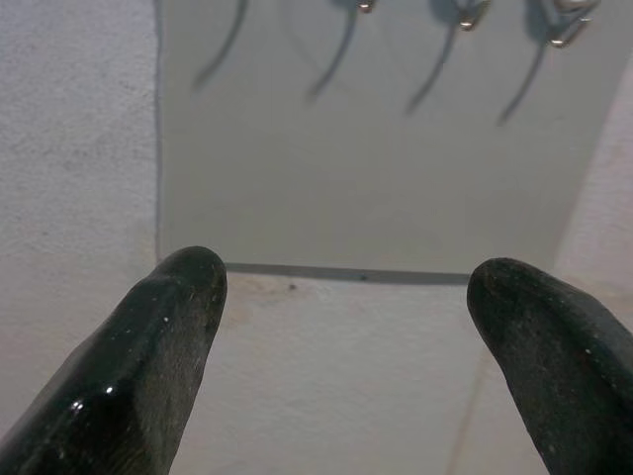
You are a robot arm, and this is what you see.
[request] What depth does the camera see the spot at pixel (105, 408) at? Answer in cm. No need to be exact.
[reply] About 5 cm from the camera.
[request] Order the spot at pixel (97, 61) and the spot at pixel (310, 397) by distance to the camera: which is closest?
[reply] The spot at pixel (97, 61) sits closer.
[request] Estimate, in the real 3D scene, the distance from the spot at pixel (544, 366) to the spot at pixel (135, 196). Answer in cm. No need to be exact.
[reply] Straight line: 24 cm.
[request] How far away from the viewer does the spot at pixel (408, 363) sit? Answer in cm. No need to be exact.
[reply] Roughly 32 cm.
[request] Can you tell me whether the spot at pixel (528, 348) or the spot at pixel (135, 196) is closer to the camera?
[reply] The nearer one is the spot at pixel (528, 348).
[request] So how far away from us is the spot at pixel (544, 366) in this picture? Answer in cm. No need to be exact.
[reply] The camera is 7 cm from the spot at pixel (544, 366).
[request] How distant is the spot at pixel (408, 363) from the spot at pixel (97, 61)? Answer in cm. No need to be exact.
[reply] Straight line: 29 cm.
